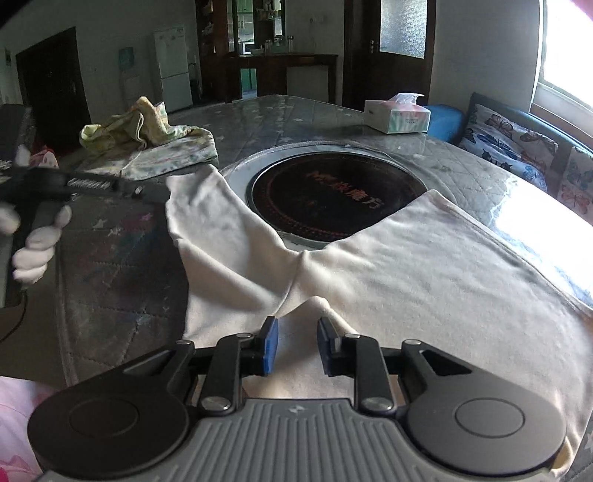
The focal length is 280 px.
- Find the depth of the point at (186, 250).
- Roughly 0.215 metres.
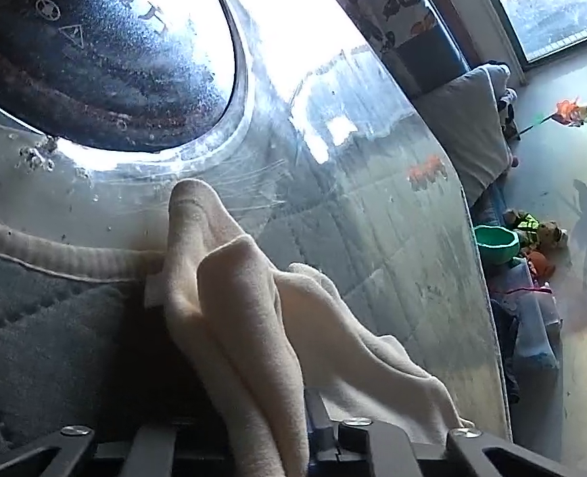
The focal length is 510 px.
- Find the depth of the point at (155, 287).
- Roughly 0.157 metres.
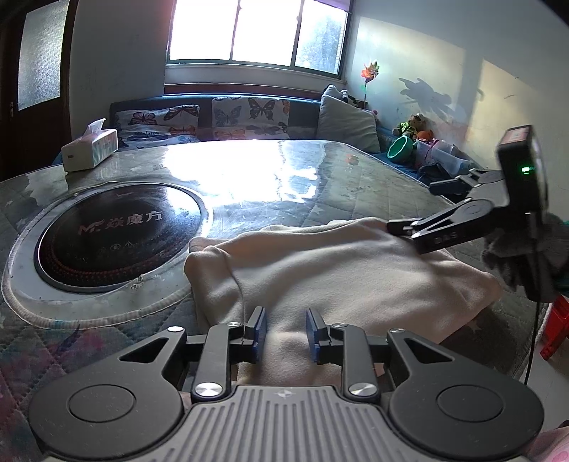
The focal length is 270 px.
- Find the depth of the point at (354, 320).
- Roughly 0.168 metres.
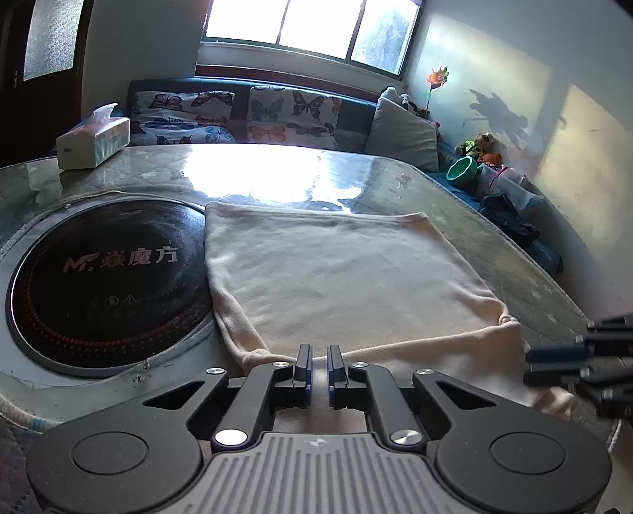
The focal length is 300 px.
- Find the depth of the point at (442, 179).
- Roughly 1.961 metres.
